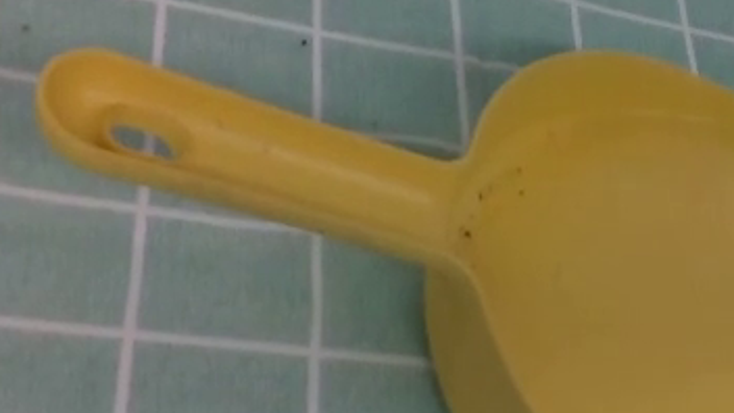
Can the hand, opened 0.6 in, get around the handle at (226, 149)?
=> No
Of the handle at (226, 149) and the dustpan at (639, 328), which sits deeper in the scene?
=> The dustpan
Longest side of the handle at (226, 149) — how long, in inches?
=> 4.1 in
